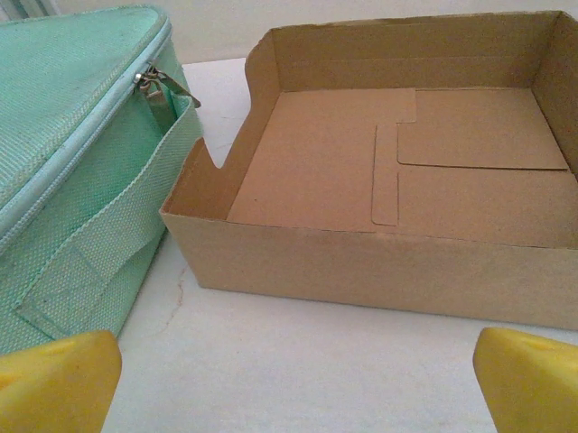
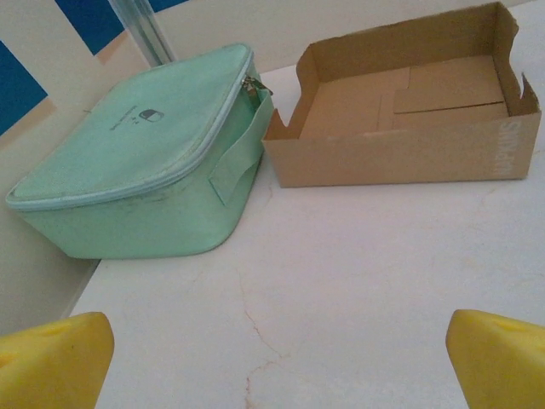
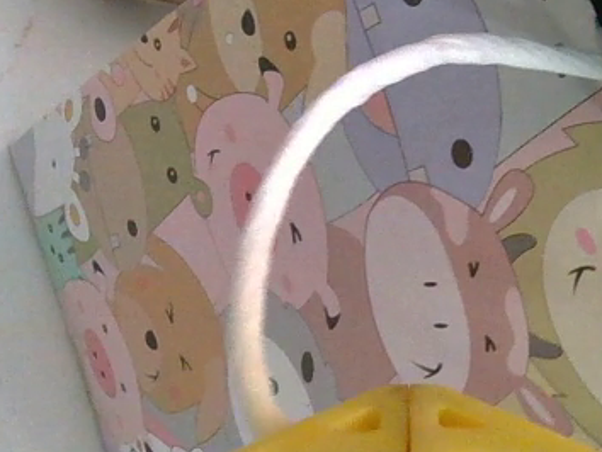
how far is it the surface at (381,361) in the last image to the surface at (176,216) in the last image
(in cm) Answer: 8.6cm
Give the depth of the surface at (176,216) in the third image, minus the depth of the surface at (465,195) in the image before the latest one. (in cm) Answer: -4.2cm
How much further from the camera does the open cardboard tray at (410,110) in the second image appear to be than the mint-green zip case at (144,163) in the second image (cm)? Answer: 7.2cm
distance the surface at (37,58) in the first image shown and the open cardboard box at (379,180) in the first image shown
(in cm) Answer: 22.4cm
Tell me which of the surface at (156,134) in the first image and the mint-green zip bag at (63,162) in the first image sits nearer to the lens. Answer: The mint-green zip bag at (63,162) in the first image
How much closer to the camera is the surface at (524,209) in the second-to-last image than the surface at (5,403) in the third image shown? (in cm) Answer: 5.9cm
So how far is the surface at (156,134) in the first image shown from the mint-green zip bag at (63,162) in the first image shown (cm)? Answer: 7.2cm
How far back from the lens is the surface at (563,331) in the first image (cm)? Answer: 15.1cm
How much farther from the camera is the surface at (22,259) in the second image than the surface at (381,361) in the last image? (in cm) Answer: 17.5cm
